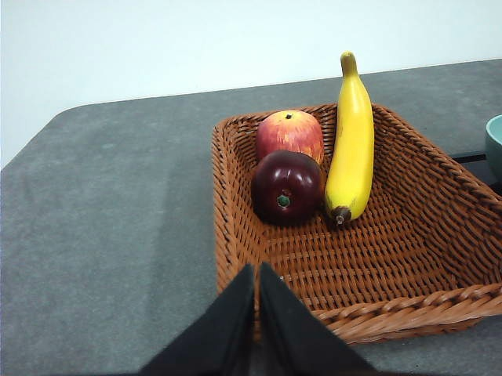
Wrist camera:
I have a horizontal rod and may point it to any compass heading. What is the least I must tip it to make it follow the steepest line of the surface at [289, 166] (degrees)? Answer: 24
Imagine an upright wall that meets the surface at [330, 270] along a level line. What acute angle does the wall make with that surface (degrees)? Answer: 89
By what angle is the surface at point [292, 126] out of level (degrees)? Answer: 23
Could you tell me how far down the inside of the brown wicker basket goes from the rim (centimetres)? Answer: 5
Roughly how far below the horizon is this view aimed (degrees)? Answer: 33
